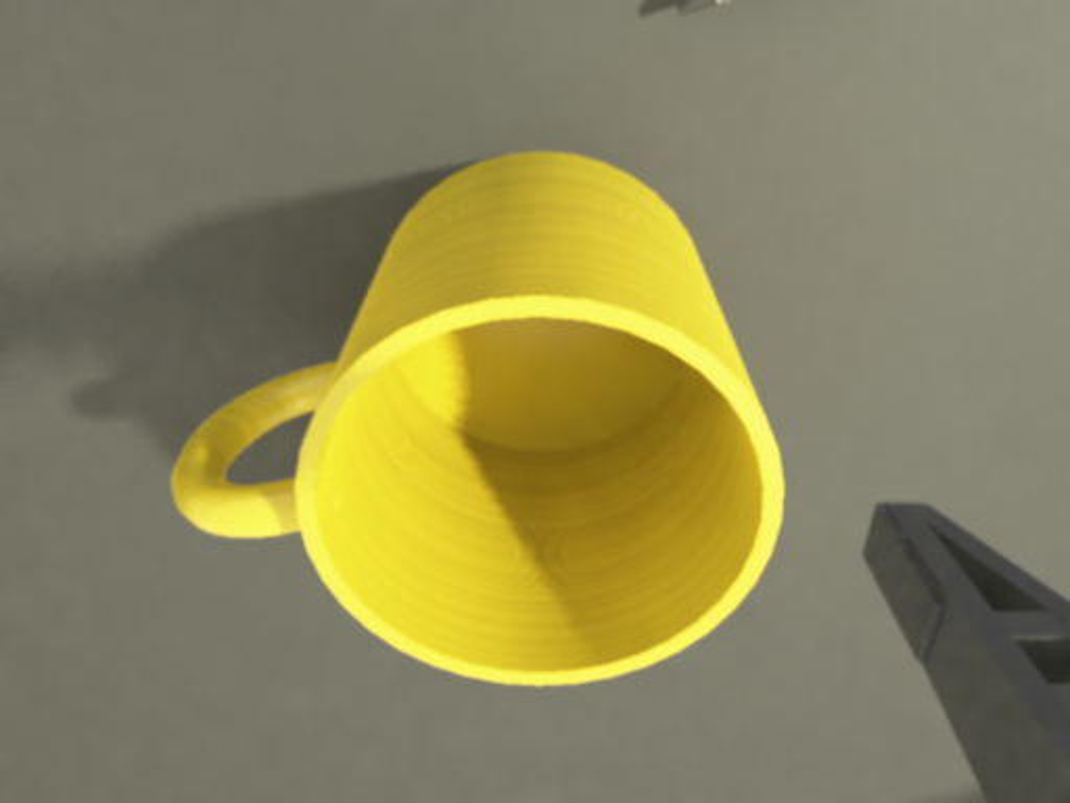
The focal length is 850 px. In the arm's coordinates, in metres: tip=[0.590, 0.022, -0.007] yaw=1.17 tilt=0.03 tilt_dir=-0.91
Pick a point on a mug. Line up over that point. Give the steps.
Mug: pixel (521, 436)
Going straight down, the gripper lands at: (462, 308)
Error right in the picture ≈ 0.008 m
Error up in the picture ≈ -0.072 m
Picture right, in the arm's axes = (cos(yaw), sin(yaw)) = (cos(1.17), sin(1.17)) = (0.390, 0.921)
Picture up, in the arm's axes = (-sin(yaw), cos(yaw)) = (-0.921, 0.390)
Move = error right × picture right + error up × picture up = 0.008 × (0.390, 0.921) + (-0.072) × (-0.921, 0.390) = (0.069, -0.021) m
New position = tip + move = (0.590, 0.022) + (0.069, -0.021) = (0.659, 0.001) m
Distance to move = √(0.069² + (-0.021)²) = 0.072 m
Lined up before the move (within 0.02 m)? 0.072 ≥ 0.02, so no
